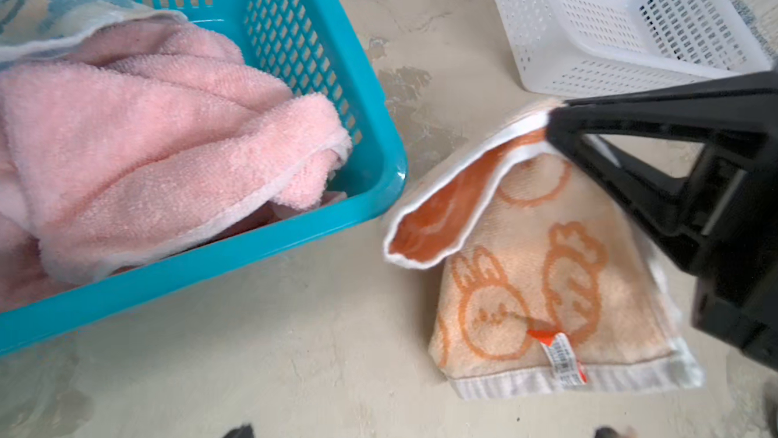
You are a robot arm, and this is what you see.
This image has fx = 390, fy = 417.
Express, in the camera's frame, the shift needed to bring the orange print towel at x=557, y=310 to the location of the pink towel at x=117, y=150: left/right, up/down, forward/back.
left by 229mm; up by 83mm; back by 23mm

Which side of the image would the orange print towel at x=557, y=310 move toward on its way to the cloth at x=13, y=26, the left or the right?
left

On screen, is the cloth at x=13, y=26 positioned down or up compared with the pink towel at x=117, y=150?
up

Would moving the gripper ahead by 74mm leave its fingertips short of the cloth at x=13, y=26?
yes

